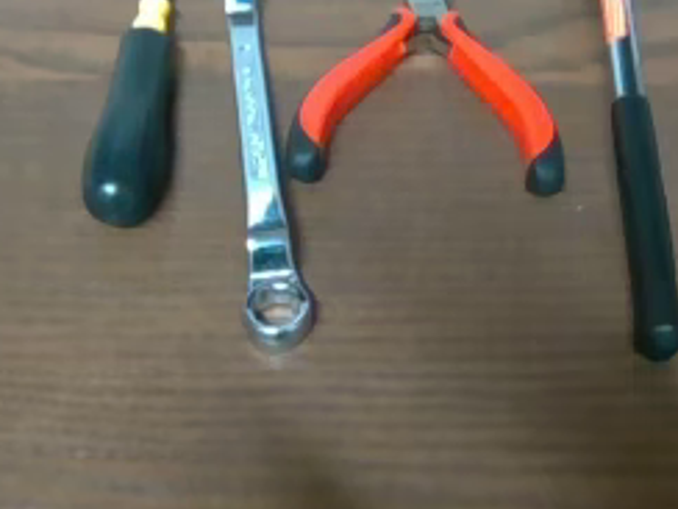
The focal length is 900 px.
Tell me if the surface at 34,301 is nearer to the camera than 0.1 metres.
No
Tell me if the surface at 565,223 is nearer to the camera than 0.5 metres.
Yes
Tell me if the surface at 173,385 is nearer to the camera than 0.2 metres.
No
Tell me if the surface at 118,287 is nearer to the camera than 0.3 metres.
Yes
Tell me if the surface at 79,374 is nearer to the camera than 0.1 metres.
No
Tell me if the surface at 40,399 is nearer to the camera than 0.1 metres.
No
